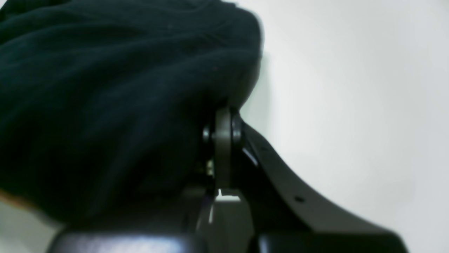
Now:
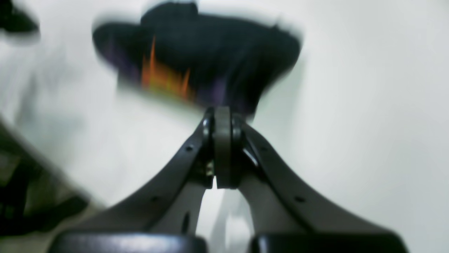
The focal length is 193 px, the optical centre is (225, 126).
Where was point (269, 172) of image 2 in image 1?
on the gripper
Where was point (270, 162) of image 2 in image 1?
on the gripper
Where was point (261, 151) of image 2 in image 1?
on the gripper
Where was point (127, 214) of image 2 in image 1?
on the gripper
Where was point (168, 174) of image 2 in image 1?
on the gripper
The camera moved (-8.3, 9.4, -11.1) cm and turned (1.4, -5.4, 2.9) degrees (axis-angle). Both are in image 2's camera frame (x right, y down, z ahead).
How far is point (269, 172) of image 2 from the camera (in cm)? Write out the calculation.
In image 1: it moves with the camera, so can't triangulate
Depth ≈ 6.8 cm
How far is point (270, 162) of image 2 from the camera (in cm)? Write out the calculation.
In image 1: it moves with the camera, so can't triangulate
Depth ≈ 7.4 cm
